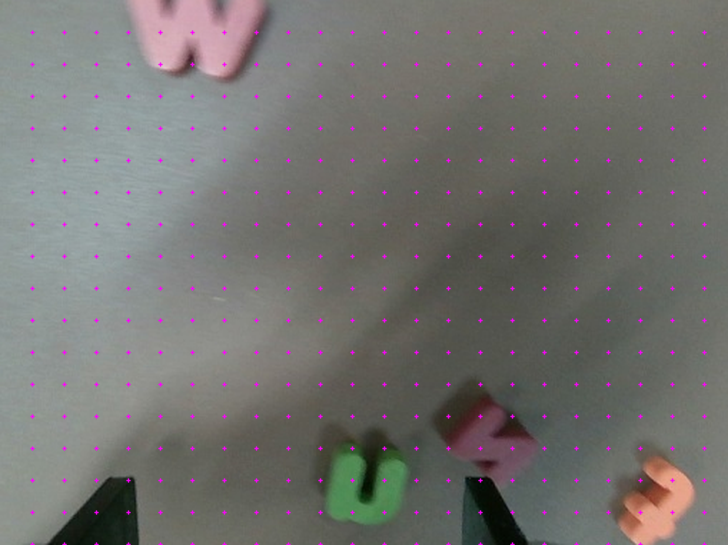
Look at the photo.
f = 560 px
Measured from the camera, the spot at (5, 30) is 15.0 cm away.
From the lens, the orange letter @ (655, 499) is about 20.0 cm away.
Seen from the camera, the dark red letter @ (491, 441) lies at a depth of 18.5 cm.
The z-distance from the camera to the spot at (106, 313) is 16.5 cm.
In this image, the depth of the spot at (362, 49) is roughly 16.6 cm.
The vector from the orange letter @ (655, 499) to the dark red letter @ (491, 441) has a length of 6.8 cm.
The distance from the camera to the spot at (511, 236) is 18.2 cm.
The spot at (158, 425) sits 17.3 cm from the camera.
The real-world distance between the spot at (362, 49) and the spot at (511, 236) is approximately 7.5 cm.
